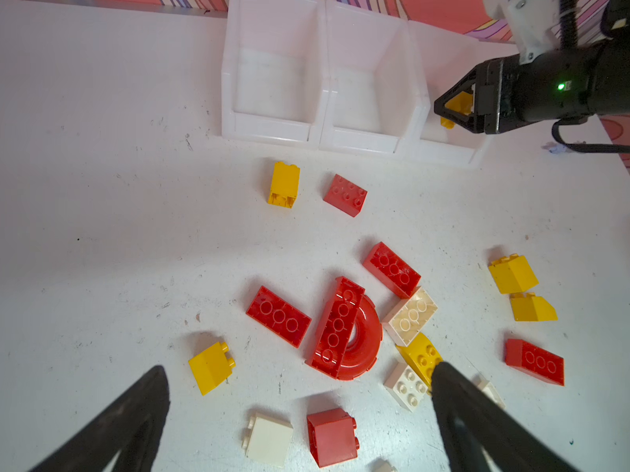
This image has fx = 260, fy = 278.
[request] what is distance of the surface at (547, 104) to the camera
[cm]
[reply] 26.8
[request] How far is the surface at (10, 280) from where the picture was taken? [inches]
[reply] 9.1
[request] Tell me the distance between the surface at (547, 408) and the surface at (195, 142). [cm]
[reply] 54.5
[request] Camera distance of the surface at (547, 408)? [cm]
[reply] 35.9
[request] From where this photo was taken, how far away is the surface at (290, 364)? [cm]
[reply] 28.7
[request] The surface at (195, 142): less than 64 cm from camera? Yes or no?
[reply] Yes.
